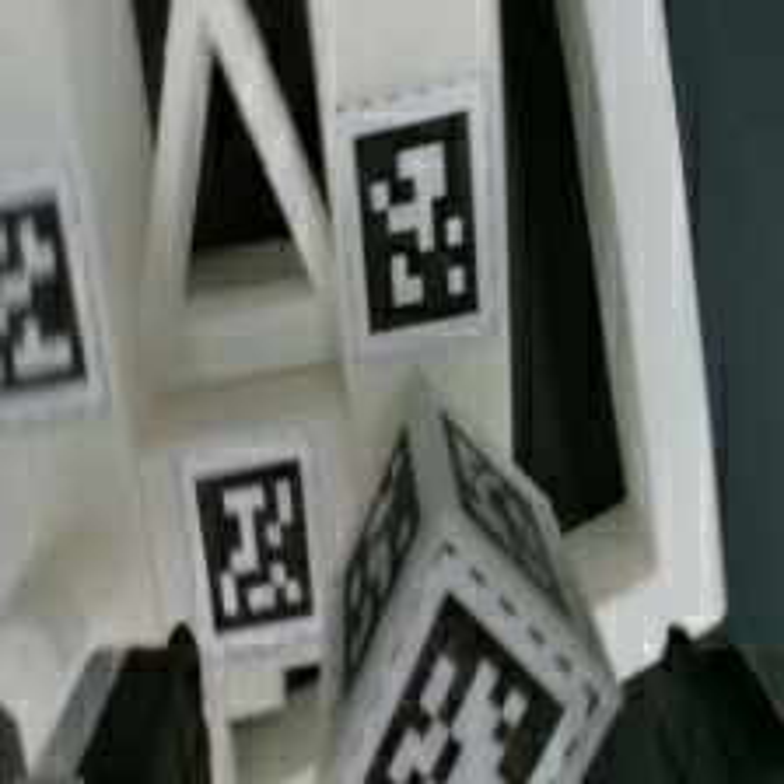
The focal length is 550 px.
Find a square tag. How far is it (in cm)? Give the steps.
Position in the image: (414, 166)
Edges: (346, 224), (489, 213)
Apparent size = √((489 − 346)² + (224 − 213)²) = 143 px
True size ≈ 2.5 cm
Depth = focal length × true size / apparent size = 550 × 2.5 / 143 = 9.6 cm
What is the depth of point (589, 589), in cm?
20.5
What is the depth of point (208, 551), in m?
0.107
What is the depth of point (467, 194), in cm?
9.5
